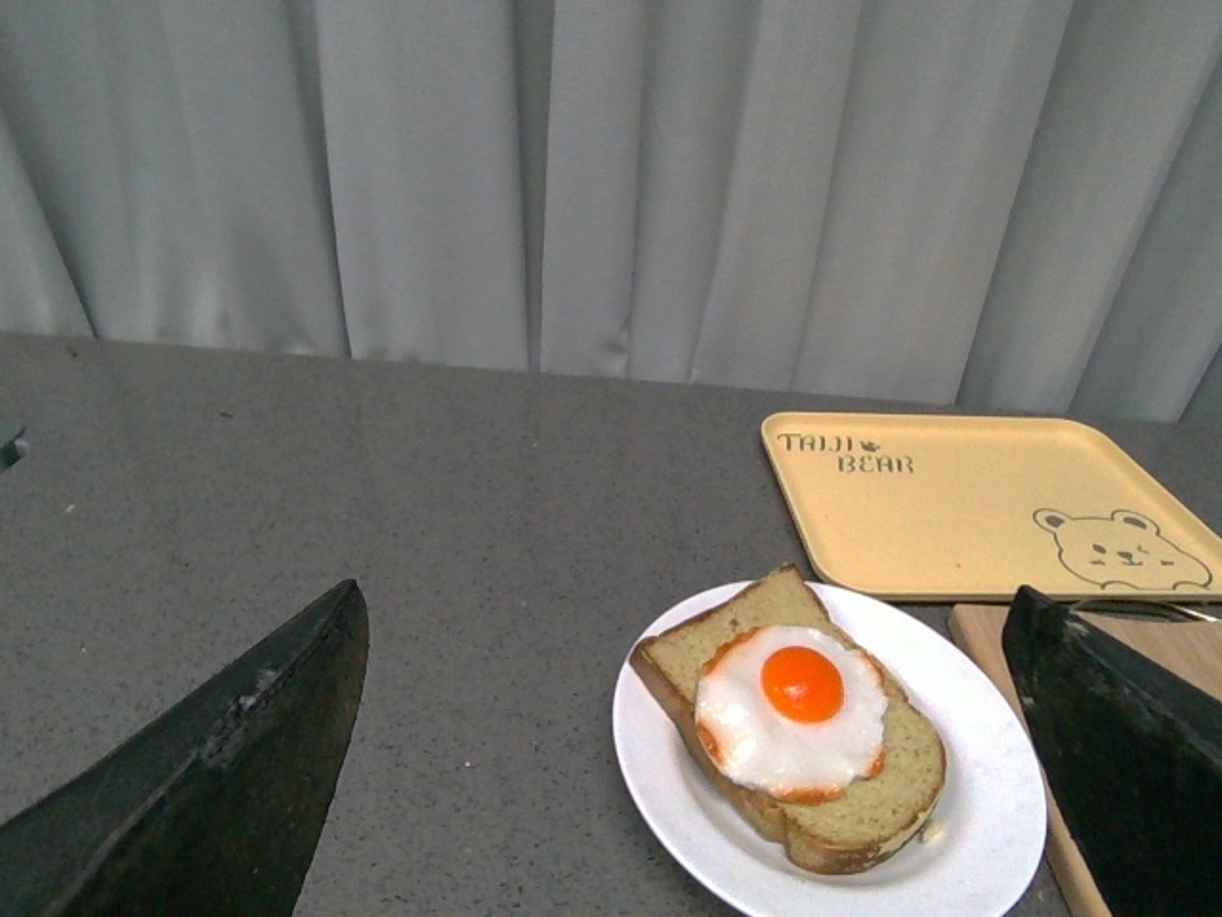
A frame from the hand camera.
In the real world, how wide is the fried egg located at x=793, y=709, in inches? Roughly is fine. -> I'd put it at 3 in.
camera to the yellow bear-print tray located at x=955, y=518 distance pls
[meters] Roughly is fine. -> Somewhere near 0.58 m.
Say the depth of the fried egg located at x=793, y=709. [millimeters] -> Its depth is about 337 mm.
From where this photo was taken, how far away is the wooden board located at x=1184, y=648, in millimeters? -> Somewhere near 460 mm.
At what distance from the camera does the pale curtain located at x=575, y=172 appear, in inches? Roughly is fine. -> I'd say 24 in.
